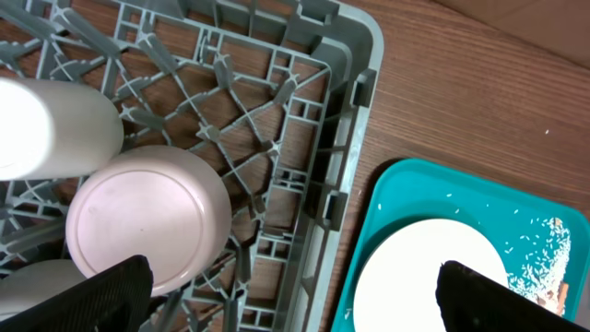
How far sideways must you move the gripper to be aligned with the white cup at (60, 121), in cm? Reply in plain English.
Lining my fingers up with the white cup at (60, 121) takes a sideways move of 13.7 centimeters to the left.
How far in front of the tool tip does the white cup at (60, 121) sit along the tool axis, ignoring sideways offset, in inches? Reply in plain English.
The approach depth from the fingertips to the white cup at (60, 121) is about 3.8 inches.
